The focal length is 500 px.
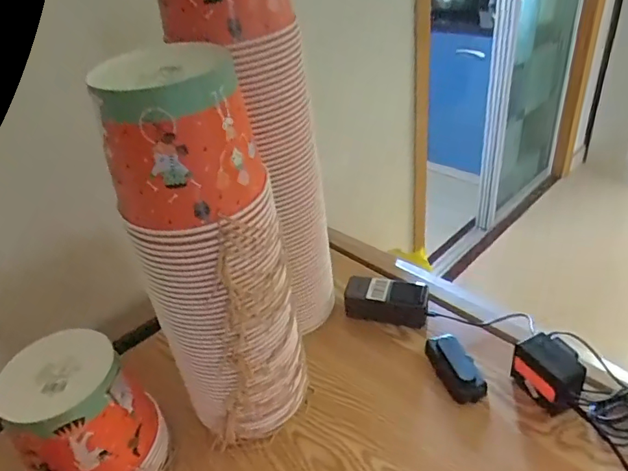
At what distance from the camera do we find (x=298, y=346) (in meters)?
0.658

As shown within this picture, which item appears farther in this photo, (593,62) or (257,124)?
(593,62)

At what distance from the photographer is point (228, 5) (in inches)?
20.52

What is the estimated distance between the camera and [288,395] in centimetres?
64.8

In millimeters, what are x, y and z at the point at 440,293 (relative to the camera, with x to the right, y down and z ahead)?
(217, 100, 859)

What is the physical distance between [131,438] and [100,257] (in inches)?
13.35

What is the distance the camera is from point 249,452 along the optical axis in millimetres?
643

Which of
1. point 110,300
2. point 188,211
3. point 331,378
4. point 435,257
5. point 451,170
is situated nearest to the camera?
point 188,211

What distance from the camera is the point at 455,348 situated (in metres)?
0.714

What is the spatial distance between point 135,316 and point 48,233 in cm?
20.6

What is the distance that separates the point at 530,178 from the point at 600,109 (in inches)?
21.46

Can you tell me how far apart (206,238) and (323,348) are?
0.363 meters

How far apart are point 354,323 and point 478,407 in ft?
0.763

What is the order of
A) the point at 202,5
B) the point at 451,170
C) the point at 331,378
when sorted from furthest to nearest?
the point at 451,170 > the point at 331,378 > the point at 202,5

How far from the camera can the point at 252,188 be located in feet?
1.632

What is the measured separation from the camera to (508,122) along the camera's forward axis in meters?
2.212

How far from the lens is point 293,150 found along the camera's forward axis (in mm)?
632

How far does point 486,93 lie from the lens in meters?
2.437

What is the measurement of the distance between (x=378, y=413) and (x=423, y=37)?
1715 millimetres

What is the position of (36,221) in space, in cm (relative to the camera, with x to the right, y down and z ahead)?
(-46.9, -2.4, 84.0)

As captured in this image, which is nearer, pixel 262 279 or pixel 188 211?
pixel 188 211

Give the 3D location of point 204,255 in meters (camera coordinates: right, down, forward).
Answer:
(-0.107, 0.020, 0.489)
